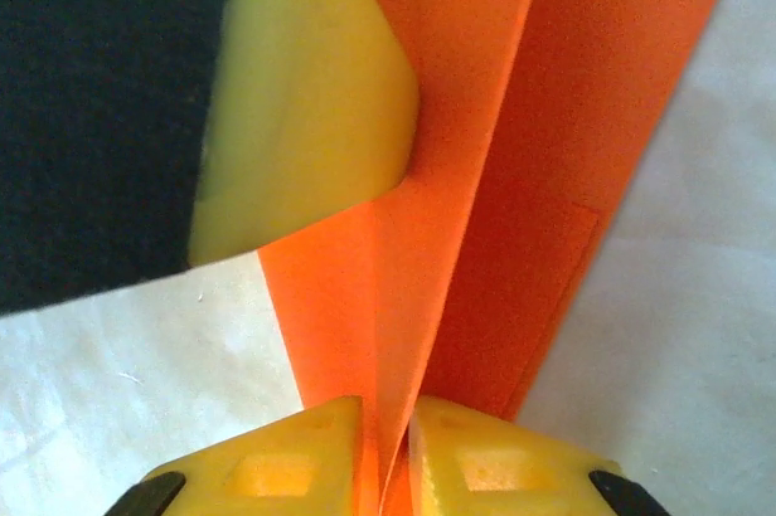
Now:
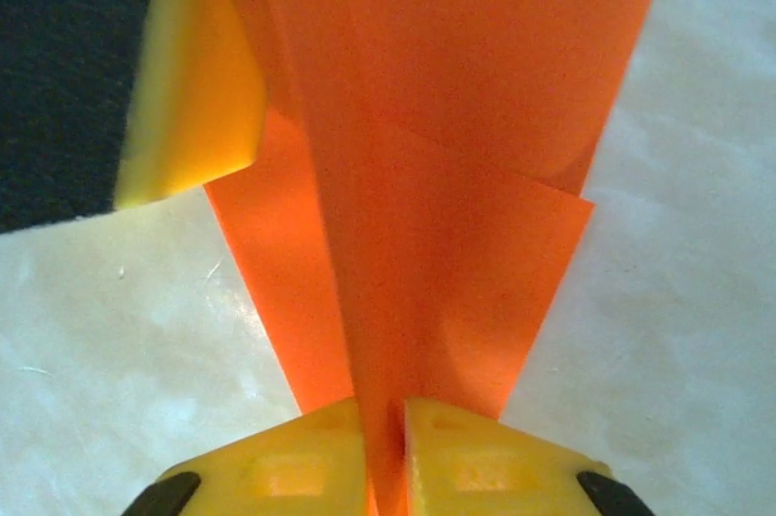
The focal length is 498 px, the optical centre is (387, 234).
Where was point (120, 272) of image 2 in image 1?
[199, 296]
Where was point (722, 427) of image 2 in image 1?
out of view
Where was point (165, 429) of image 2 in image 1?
hidden
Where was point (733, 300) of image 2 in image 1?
out of view
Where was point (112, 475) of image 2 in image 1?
hidden
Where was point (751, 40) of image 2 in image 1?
out of view
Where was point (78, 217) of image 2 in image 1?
moved
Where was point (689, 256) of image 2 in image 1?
out of view
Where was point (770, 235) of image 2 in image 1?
out of view
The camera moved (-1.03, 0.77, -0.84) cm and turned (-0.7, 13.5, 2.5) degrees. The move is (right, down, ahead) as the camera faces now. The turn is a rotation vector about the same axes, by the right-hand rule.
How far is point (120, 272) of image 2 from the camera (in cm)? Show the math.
In image 1: (199, 296)
Lens distortion: small
Corrected for the turn = (199, 296) rotated by (0.7, -13.5, -2.5) degrees = (53, 309)
Shift in x = 53 - 120 = -67 px
Pixels from centre = 53 - 387 = -334 px
Depth = (focal length * move right - pixels from centre * move ahead) / shift = (498 * (-1.03) - (-334) * (-0.84)) / (-67) = (-512.94 - 280.56) / (-67) = -793.5 / (-67) = 11.8 cm
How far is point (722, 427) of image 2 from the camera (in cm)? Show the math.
In image 1: out of view, so can't triangulate
Depth by eye: about 8.8 cm
